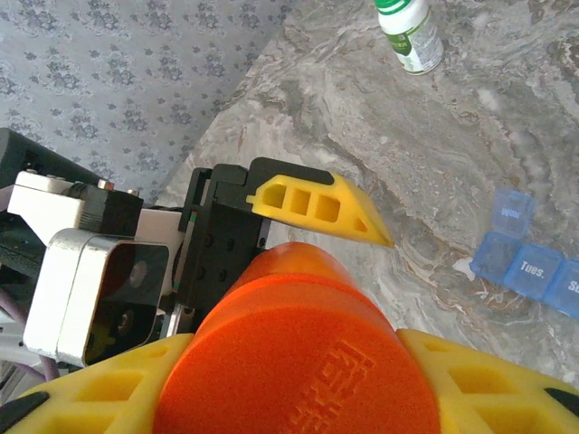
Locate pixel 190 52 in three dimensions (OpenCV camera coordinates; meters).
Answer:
(-0.187, -0.306, 0.653)

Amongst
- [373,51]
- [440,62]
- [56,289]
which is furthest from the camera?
[373,51]

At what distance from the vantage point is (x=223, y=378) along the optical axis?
0.062m

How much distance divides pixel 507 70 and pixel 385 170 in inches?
6.20

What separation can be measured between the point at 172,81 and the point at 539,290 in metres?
0.650

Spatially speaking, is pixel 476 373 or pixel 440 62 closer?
pixel 476 373

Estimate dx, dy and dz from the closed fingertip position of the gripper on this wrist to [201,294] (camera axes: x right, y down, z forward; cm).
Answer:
(-4.4, 0.2, 7.6)

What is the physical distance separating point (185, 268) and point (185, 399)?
0.111m

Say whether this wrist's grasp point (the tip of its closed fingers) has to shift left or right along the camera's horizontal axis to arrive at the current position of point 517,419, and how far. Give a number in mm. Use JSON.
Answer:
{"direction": "right", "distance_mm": 37}

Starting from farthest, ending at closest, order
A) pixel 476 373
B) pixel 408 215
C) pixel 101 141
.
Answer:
pixel 101 141
pixel 408 215
pixel 476 373

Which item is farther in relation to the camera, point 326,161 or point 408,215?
point 326,161

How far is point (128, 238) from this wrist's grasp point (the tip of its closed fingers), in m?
0.074

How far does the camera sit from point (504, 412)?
0.189ft

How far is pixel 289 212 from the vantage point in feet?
0.508

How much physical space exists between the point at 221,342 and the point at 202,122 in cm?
72.7

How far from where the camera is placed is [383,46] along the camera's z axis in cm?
48.0

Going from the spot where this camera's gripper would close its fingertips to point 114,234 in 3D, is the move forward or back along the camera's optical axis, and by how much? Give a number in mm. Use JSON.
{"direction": "forward", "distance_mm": 28}

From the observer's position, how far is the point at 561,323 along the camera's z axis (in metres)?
0.265

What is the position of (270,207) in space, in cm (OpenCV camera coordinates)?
(-0.9, -0.4, 15.7)

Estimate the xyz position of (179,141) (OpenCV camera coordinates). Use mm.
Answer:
(-229, -156, 726)

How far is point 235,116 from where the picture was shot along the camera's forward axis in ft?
2.079

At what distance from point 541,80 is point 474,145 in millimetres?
83

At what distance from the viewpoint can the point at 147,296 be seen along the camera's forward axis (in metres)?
0.137

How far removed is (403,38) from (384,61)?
0.303 feet

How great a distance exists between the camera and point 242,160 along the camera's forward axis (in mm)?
574

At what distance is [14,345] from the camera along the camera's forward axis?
372 millimetres

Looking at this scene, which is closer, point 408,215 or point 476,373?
point 476,373
